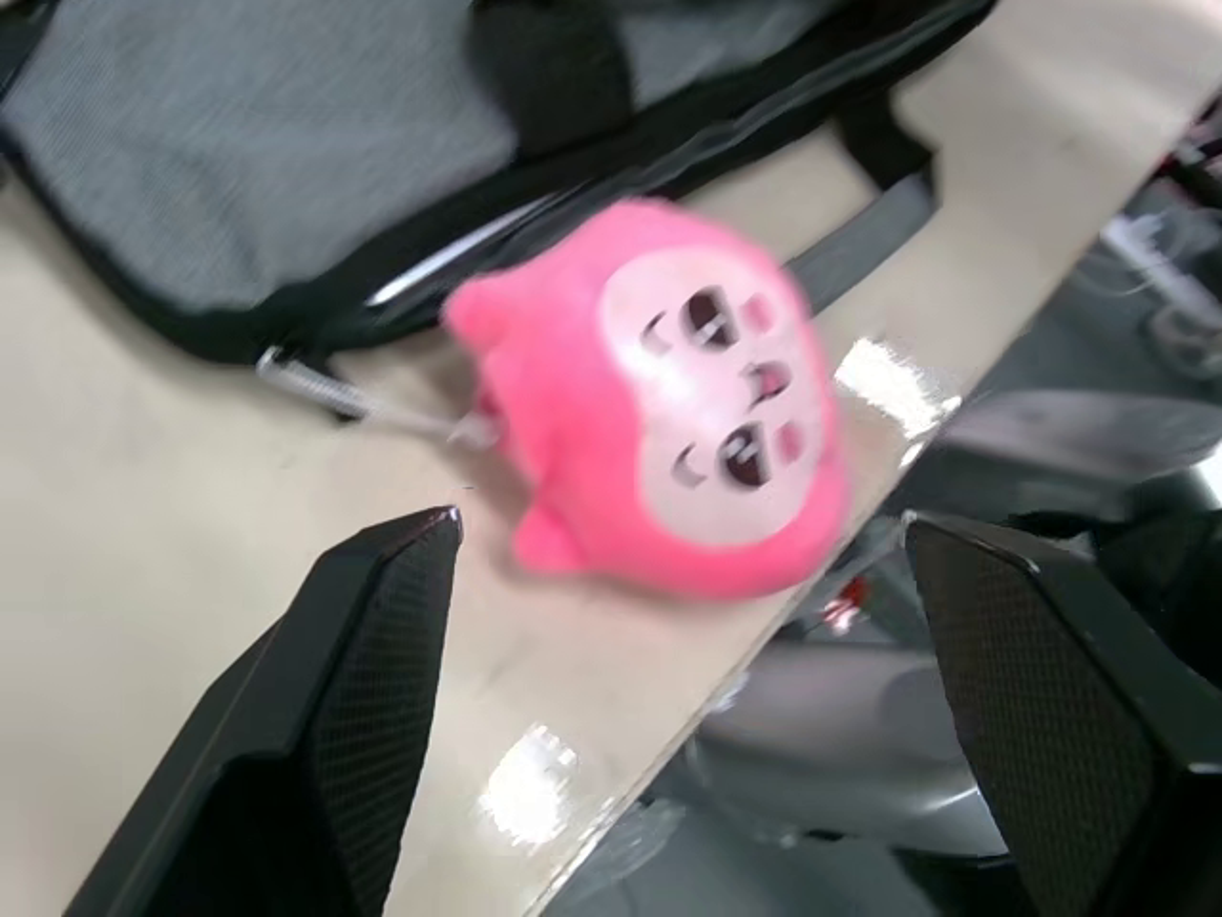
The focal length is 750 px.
the pink plush toy at (655,386) width, estimated (millimeters): 80
the bag at (281,176) or the pink plush toy at (655,386) farther away: bag
